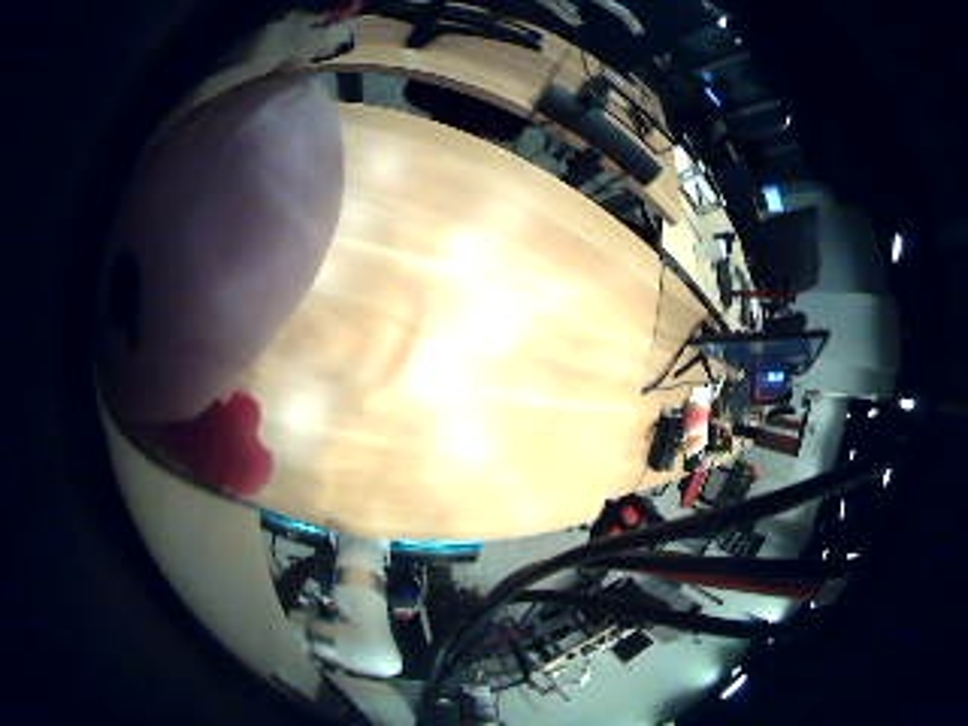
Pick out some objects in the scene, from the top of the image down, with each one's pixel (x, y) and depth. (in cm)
red object: [697, 415], 62.0 cm
red object: [630, 515], 86.2 cm

